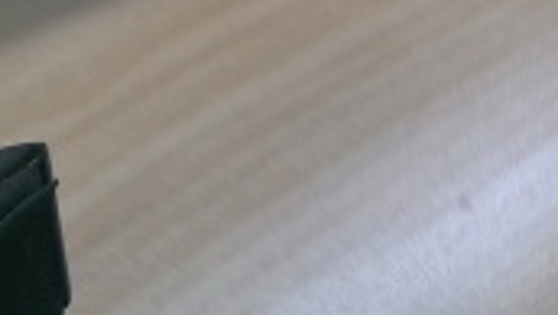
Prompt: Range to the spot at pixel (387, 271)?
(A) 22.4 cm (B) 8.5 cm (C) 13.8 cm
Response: C

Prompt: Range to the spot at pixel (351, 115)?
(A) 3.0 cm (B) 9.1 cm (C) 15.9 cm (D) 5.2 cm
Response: C

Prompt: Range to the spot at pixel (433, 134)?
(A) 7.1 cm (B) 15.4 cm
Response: B

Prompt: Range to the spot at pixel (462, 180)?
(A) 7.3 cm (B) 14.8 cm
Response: B

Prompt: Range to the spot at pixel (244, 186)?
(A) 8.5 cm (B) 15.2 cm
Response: B

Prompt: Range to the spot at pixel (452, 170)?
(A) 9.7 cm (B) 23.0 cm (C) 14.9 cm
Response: C

